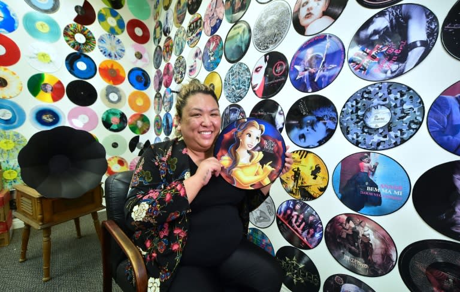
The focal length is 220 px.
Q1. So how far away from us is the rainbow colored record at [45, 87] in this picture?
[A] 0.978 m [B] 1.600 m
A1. B

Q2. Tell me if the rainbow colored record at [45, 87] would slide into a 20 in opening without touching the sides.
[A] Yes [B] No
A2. A

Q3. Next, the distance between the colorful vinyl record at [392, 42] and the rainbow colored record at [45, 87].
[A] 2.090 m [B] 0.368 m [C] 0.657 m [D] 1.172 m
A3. A

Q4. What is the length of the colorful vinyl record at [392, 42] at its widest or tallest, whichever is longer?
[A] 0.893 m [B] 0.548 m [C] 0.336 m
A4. C

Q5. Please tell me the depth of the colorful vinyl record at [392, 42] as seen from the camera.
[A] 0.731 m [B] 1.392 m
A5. A

